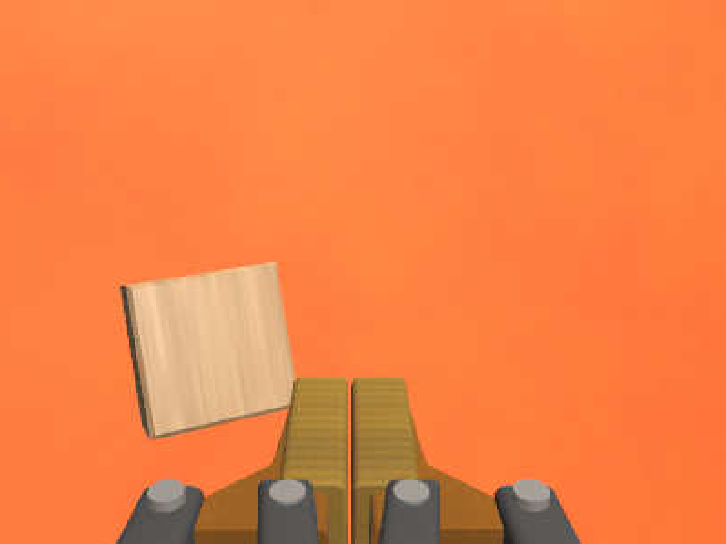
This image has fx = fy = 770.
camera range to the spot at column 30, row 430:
0.162 m
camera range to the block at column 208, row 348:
0.155 m
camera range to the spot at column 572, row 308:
0.211 m
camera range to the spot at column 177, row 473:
0.172 m
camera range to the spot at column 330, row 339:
0.186 m
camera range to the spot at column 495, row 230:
0.203 m
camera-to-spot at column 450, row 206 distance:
0.198 m
